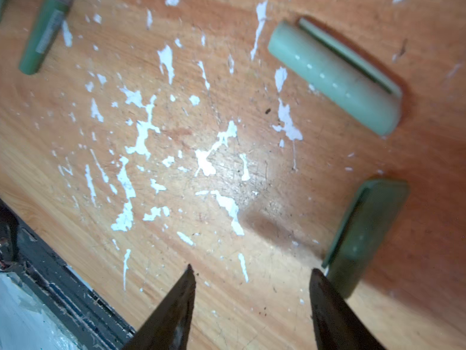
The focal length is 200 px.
Along the gripper's forward direction, how far do the fingertips have left to the pale green pen near 352,83 (mm)?
Answer:
18 mm
How far above or below the gripper's pointing line does the pale green pen near 352,83 sit in the in-hand camera?
[A] 79 mm up [B] 79 mm down
Answer:
[A]
Which side of the fingers is the pale green pen near 352,83 on, and how far over?
[A] 39 mm to the left [B] 39 mm to the right
Answer:
[B]
